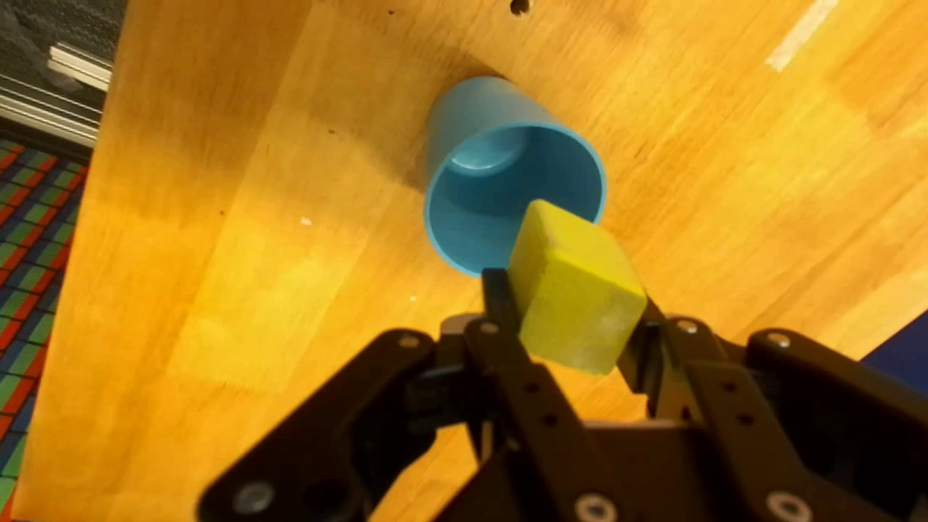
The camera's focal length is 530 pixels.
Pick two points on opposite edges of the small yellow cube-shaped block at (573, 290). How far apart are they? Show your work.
Physical span ≈ 4.2 cm
Endpoints: (508, 266), (640, 316)
Apparent span = √((640 − 508)² + (316 − 266)²) = 141 px
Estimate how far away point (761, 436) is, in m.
0.08
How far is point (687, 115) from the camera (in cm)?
29.4
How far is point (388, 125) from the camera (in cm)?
27.3
